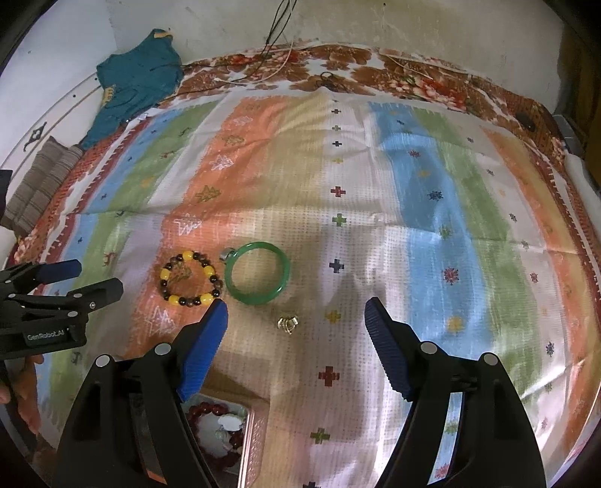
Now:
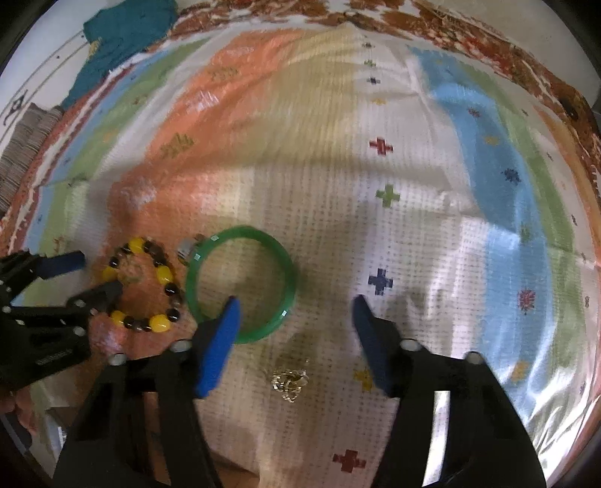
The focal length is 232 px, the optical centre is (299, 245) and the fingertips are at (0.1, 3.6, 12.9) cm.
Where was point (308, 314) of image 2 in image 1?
[297, 286]
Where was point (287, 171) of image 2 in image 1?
[282, 210]
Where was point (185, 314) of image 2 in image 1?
[223, 292]
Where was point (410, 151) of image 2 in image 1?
[357, 192]
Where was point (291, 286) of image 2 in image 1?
[286, 272]
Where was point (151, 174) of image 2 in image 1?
[194, 211]
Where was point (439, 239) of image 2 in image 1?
[371, 240]
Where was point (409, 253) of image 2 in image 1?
[353, 250]
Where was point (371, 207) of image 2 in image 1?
[330, 227]
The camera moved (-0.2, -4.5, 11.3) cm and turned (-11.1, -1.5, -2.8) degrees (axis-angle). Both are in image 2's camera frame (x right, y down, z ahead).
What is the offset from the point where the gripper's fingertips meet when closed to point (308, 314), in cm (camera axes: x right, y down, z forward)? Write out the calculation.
Same point in image 1: (297, 286)
Lens distortion: small
With the camera's turn undone = (297, 286) rotated by (11.1, 1.5, 2.8) degrees = (302, 241)
Disparity in y = 241 - 314 = -73 px
Pixels from centre = 241 - 245 = -4 px
Depth = (focal length * move down - pixels from centre * move ahead) / disparity = (232 * (-4.5) - (-4) * 11.3) / (-73) = (-1044 - (-45.2)) / (-73) = -998.8 / (-73) = 13.7 cm
Right of the camera: about 0.5 cm
Down from the camera: about 4.2 cm
From the fingertips = (right, down, depth) - fingertips = (0.5, 4.2, 13.7) - (0.1, 3.6, 12.9) = (0.4, 0.6, 0.8) cm
Would the fingertips close on that exact spot? maybe
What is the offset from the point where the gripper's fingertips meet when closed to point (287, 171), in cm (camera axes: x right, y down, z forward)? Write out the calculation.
Same point in image 1: (282, 210)
Lens distortion: too large to triangulate
Estimated depth: about 14.9 cm
Right of the camera: about -0.9 cm
Down from the camera: about -4.9 cm
From the fingertips = (right, down, depth) - fingertips = (-0.9, -4.9, 14.9) - (0.1, 3.6, 12.9) = (-1.0, -8.5, 2.0) cm
Would the fingertips close on that exact spot? no
